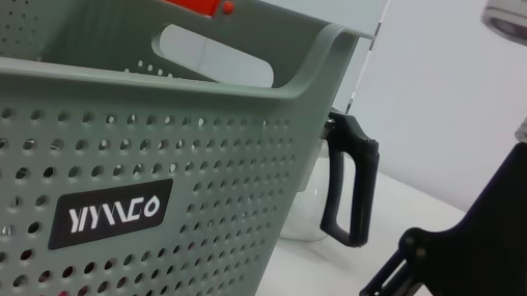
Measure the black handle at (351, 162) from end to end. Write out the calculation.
True span ≈ 10.8 cm
Opposite edges: (346, 245), (354, 117)
Apparent span = √((354 − 346)² + (245 − 117)²) = 128 px
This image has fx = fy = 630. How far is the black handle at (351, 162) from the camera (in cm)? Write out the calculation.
Distance = focal length × true span ÷ apparent span = 630 × 10.8 ÷ 128 = 53.2 cm
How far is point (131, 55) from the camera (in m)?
0.49
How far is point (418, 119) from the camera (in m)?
0.91
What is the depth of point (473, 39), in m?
0.87
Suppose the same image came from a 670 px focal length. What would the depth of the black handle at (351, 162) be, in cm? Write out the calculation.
Distance = focal length × true span ÷ apparent span = 670 × 10.8 ÷ 128 = 56.5 cm
